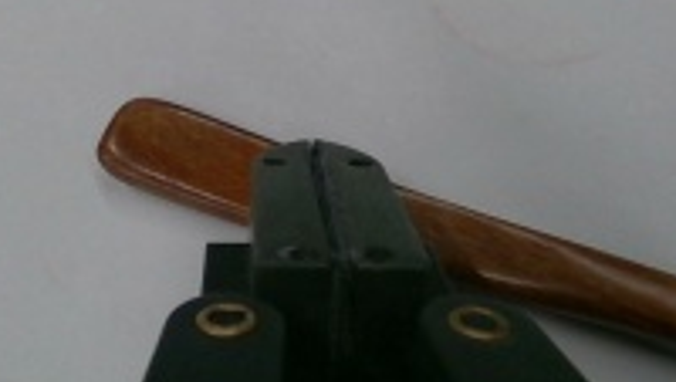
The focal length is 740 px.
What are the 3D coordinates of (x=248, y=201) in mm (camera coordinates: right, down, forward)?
(-14, 1, 110)

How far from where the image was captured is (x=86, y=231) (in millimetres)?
125

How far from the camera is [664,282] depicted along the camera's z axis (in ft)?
0.352

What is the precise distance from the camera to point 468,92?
0.133m

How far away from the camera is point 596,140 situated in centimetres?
12.8

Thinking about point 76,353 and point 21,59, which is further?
point 21,59

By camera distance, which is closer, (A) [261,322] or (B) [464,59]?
(A) [261,322]

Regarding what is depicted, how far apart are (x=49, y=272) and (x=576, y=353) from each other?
84 mm

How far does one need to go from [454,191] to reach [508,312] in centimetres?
5.6

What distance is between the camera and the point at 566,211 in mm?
123

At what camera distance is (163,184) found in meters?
0.122

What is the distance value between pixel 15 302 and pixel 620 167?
0.336 ft

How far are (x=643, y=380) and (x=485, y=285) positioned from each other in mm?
33

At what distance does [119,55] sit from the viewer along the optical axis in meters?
0.141

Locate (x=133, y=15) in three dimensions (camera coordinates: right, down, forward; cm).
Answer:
(-4.2, -3.6, 14.5)

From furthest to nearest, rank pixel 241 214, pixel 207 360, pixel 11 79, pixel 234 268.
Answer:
1. pixel 11 79
2. pixel 241 214
3. pixel 234 268
4. pixel 207 360

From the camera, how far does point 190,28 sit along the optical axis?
0.143 m

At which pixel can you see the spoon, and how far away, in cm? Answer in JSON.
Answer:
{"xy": [569, 265], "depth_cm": 10.9}
